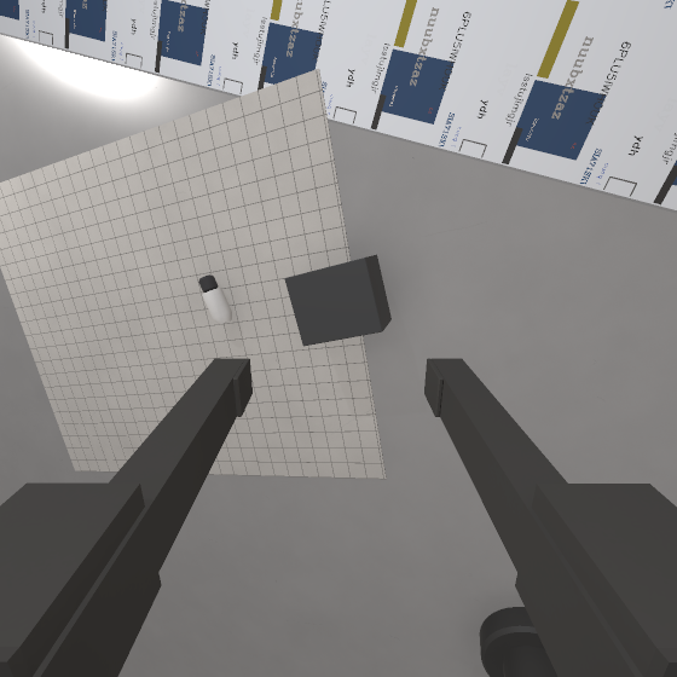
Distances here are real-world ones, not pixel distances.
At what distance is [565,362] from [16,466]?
680 mm

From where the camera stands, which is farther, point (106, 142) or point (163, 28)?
point (163, 28)

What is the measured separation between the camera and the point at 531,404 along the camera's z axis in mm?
291

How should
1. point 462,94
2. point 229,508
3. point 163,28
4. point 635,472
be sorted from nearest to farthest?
point 635,472 → point 229,508 → point 462,94 → point 163,28

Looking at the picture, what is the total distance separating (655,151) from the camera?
0.834 meters

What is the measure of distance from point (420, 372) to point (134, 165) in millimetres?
317

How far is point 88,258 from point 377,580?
446 mm

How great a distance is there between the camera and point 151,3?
1073mm

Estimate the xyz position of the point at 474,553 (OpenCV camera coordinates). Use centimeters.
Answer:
(12.5, 19.8, 34.0)

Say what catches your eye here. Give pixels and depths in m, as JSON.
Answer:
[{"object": "block", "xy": [340, 301], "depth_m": 0.267}, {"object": "plug", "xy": [215, 300], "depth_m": 0.329}]

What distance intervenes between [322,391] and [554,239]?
0.720 ft

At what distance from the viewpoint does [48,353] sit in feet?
1.422

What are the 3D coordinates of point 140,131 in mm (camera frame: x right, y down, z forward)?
(-175, -184, 327)

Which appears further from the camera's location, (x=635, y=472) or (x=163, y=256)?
(x=163, y=256)

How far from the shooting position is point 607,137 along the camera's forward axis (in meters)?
0.852

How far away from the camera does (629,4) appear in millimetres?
785

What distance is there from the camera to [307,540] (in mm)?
394

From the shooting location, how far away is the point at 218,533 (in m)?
0.431
